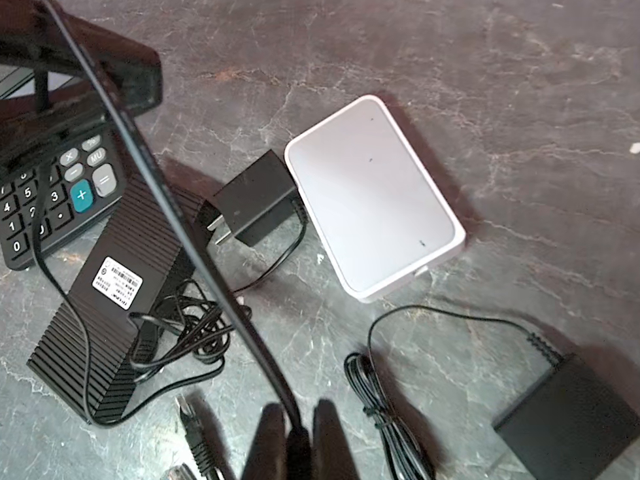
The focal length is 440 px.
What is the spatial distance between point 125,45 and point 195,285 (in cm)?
20.0

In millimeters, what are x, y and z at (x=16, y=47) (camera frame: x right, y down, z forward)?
(-72, -43, 95)

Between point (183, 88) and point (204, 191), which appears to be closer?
point (204, 191)

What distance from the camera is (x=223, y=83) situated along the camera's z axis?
0.335 meters

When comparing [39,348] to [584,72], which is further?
[39,348]

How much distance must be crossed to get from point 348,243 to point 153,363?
0.460 feet

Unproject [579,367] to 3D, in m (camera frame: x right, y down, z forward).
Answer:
(0.111, 0.050, 0.208)

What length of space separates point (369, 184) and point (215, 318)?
0.400 ft

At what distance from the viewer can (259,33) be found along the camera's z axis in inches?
13.30

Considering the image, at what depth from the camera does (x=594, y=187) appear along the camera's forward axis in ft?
0.805

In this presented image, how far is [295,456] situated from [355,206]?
17.9 centimetres

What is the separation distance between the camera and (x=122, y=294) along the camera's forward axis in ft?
0.924

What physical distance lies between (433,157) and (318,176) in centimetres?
7.2

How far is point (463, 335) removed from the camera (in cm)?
24.7

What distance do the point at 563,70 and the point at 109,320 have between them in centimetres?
31.3

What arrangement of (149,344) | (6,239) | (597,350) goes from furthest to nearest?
(6,239), (149,344), (597,350)

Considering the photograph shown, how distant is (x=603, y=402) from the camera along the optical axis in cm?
20.3

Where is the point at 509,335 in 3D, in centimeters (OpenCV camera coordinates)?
(9.6, 4.4, 24.1)

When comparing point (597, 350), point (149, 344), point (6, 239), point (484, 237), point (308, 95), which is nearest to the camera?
point (597, 350)

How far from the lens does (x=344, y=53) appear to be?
30.9 centimetres

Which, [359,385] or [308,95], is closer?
[359,385]

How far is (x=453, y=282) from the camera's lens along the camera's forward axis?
0.833ft

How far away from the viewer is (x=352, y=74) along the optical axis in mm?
303
